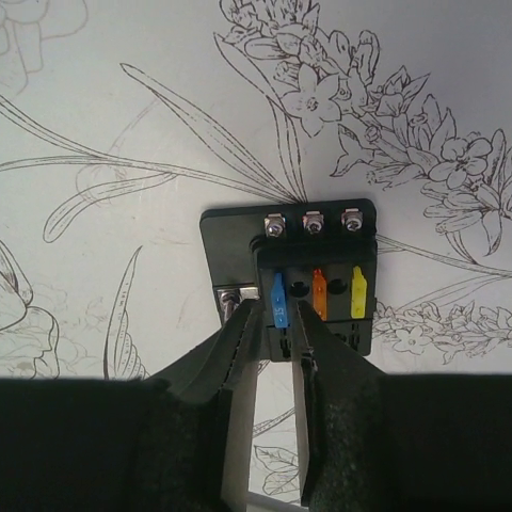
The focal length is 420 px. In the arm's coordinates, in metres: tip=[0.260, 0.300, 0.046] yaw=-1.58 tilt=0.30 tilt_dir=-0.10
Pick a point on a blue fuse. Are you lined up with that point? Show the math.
Blue fuse: at (280, 308)
Spot straight below the gripper: (266, 273)
Offset right in the image ≈ 0.005 m
Offset up in the image ≈ -0.015 m
Image right, in the arm's axes = (cos(yaw), sin(yaw)) = (cos(-1.58), sin(-1.58)) = (-0.009, -1.000)
Image up, in the arm's axes = (-sin(yaw), cos(yaw)) = (1.000, -0.009)
Move = offset right × image right + offset up × image up = 0.005 × (-0.009, -1.000) + (-0.015) × (1.000, -0.009) = (-0.015, -0.005) m
Target = tip + move = (0.260, 0.300) + (-0.015, -0.005) = (0.245, 0.295) m
Distance to move = √((-0.015)² + (-0.005)²) = 0.016 m
Lined up (within 0.02 m)? 0.016 < 0.02, so yes
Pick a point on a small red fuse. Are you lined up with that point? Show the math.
Small red fuse: at (319, 282)
Spot straight below the gripper: (266, 273)
Offset right in the image ≈ 0.021 m
Offset up in the image ≈ -0.004 m
Image right, in the arm's axes = (cos(yaw), sin(yaw)) = (cos(-1.58), sin(-1.58)) = (-0.009, -1.000)
Image up, in the arm's axes = (-sin(yaw), cos(yaw)) = (1.000, -0.009)
Move = offset right × image right + offset up × image up = 0.021 × (-0.009, -1.000) + (-0.004) × (1.000, -0.009) = (-0.004, -0.021) m
Target = tip + move = (0.260, 0.300) + (-0.004, -0.021) = (0.256, 0.279) m
Distance to move = √((-0.004)² + (-0.021)²) = 0.021 m
Lined up (within 0.02 m)? 0.021 ≥ 0.02, so no
